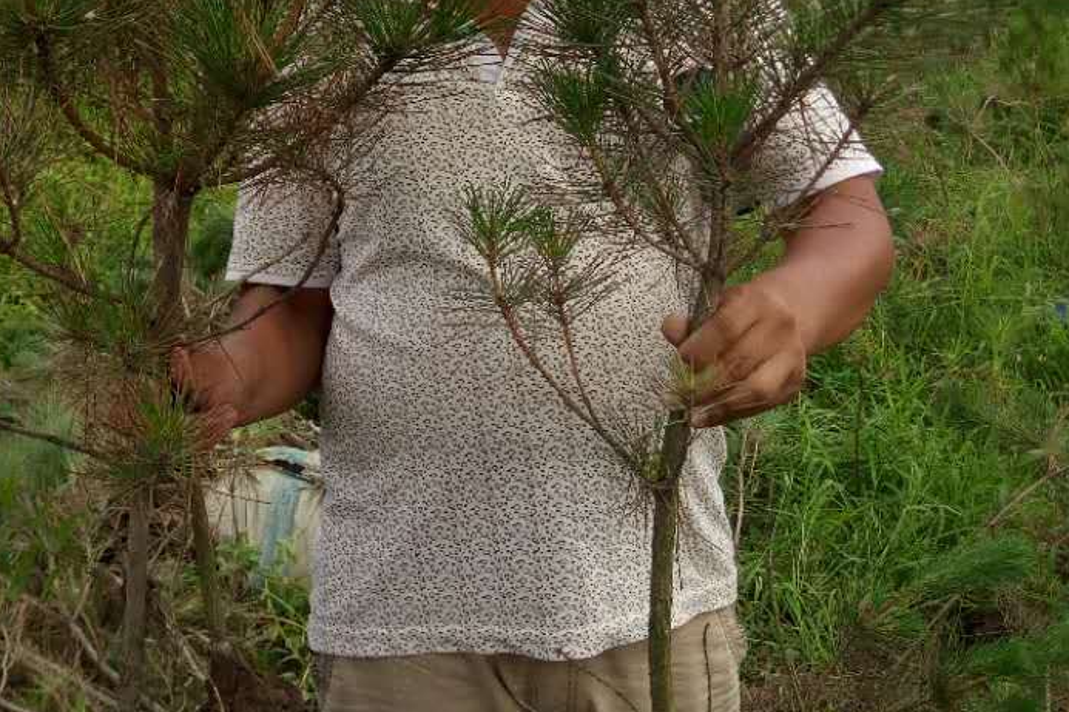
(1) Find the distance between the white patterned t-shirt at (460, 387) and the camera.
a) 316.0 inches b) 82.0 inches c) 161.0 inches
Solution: b
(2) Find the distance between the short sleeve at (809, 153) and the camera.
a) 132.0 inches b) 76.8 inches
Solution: b
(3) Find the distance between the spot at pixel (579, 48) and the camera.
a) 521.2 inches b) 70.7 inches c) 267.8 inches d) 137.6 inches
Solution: b
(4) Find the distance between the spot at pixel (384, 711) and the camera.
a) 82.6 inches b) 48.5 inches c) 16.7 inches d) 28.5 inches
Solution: a
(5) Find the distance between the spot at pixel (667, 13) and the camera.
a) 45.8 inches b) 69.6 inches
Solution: b
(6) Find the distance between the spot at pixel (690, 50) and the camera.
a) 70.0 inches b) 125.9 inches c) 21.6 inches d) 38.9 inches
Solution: a
